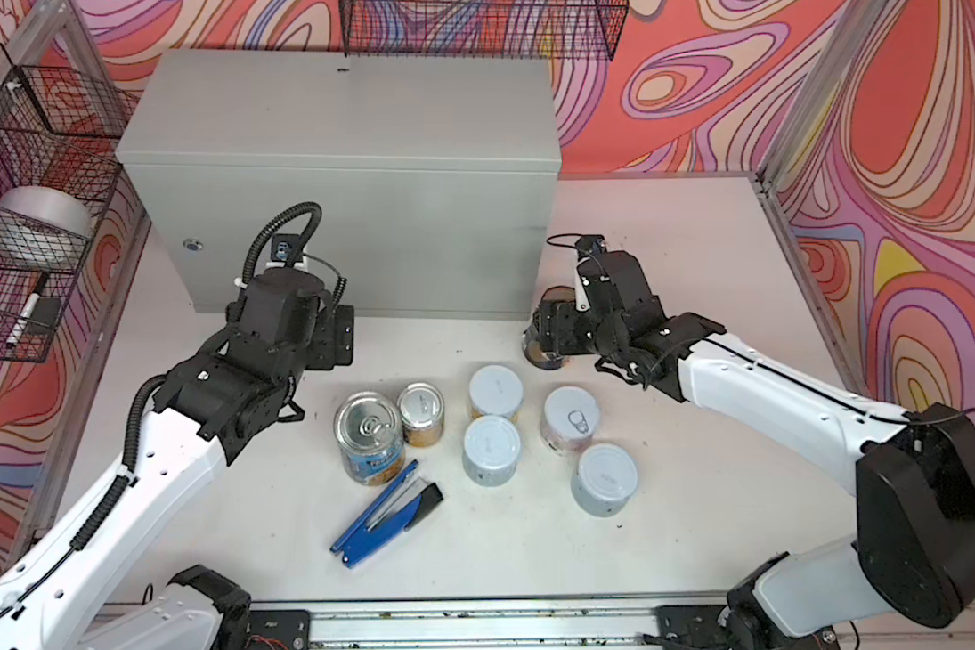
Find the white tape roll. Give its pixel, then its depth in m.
(31, 223), 0.704 m
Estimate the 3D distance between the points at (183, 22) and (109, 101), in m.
0.184
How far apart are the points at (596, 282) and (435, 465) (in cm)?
36.3
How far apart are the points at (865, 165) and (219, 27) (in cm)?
104.4
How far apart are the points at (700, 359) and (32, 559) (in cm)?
54.5
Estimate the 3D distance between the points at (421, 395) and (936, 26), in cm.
84.9
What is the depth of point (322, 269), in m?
0.661
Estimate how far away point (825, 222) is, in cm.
112.6
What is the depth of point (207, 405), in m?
0.515
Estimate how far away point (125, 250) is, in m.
1.181
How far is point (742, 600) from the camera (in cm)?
67.2
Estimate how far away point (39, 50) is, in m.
0.880
